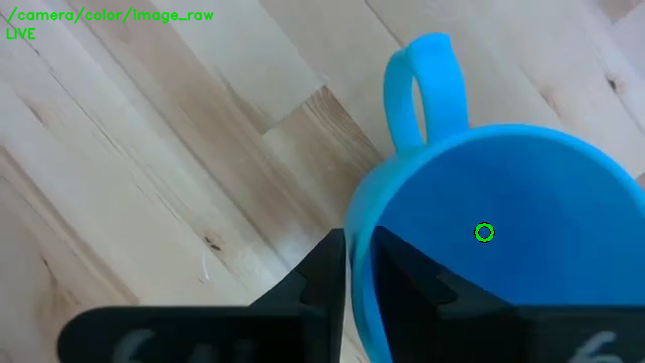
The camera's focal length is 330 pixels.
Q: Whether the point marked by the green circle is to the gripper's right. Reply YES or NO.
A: YES.
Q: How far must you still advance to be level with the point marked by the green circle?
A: About 40 mm.
